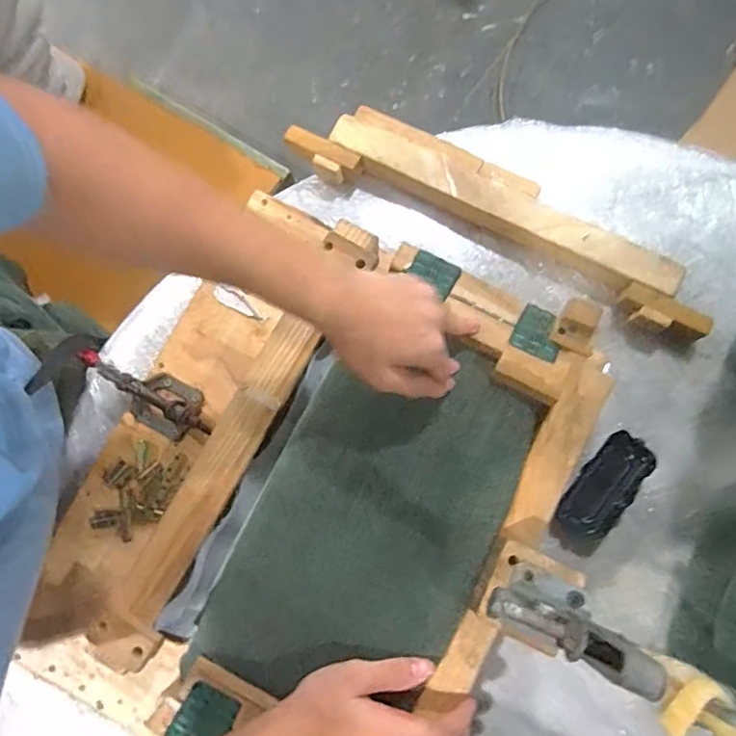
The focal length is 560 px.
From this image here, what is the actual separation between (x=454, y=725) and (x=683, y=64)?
5.915 ft

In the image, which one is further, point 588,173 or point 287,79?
point 287,79

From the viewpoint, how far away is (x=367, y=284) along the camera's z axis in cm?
43.1

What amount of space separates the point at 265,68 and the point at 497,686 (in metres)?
1.63

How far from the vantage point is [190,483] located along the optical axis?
1.763 feet

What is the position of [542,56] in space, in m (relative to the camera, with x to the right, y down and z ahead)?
(0.498, -0.888, 1.583)

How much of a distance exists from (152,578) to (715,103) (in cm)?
170.2

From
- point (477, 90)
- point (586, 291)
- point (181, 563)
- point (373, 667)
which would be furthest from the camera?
point (477, 90)

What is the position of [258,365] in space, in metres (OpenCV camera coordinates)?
(-0.110, -0.002, 0.556)

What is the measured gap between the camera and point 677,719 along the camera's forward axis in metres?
0.25

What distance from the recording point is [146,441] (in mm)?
575

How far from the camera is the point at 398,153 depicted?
61.8cm

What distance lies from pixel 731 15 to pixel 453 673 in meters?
1.91

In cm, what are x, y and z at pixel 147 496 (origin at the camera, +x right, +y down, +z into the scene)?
(-22.4, 13.1, 56.5)

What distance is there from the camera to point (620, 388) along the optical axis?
59.7cm

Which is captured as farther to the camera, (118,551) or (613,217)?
(613,217)

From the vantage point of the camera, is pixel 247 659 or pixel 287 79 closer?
pixel 247 659

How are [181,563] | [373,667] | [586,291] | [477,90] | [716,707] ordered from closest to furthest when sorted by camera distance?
1. [716,707]
2. [373,667]
3. [181,563]
4. [586,291]
5. [477,90]

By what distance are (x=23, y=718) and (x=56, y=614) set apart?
0.12m

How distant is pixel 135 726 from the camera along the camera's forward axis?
53.2 cm

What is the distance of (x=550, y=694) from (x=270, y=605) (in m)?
0.29

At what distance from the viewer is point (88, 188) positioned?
33.9cm

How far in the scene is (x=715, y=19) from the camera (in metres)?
1.57
